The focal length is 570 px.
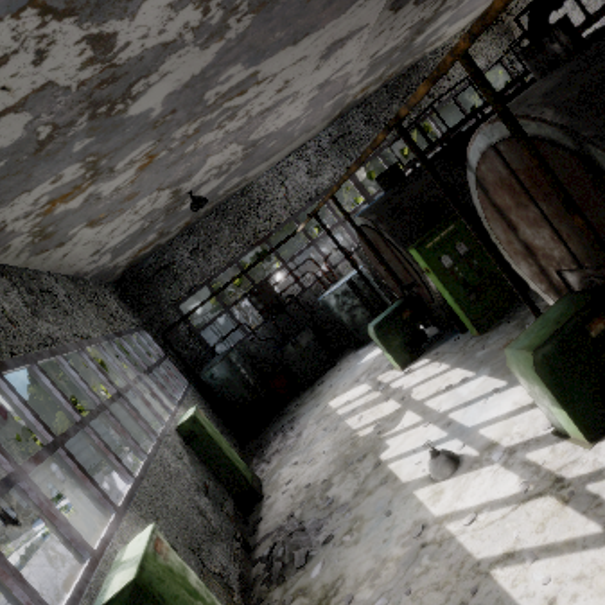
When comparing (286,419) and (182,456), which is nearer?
(182,456)

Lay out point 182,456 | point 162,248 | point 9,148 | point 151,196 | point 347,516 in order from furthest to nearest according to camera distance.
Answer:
point 162,248, point 151,196, point 182,456, point 347,516, point 9,148

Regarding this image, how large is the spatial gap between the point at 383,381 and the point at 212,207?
9195 millimetres

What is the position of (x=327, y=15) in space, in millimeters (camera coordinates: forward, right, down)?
(10062, 485, -5157)

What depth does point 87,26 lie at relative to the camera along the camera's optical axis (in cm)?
579

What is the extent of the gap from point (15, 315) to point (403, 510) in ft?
21.6

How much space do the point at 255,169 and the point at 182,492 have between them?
1169 centimetres

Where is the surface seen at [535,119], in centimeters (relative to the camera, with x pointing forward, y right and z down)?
(586, 252, -197)

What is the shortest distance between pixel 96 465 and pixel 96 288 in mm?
39489

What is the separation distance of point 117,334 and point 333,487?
23.5 ft

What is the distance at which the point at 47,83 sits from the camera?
20.6 ft

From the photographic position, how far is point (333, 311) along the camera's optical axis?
19.7m

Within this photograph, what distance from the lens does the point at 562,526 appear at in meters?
5.78

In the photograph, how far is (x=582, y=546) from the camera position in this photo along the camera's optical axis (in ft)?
17.6

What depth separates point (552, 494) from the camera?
6.32 m

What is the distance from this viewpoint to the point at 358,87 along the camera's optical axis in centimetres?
1810

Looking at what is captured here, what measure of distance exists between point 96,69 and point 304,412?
12.6 m

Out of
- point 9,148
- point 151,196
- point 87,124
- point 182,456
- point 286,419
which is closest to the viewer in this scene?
point 9,148

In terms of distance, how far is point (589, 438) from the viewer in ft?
21.4

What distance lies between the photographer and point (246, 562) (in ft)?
35.1

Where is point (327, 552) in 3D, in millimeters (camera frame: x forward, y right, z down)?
(8988, 435, 3802)

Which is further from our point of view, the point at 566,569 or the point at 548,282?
the point at 548,282

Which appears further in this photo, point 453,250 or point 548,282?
point 453,250
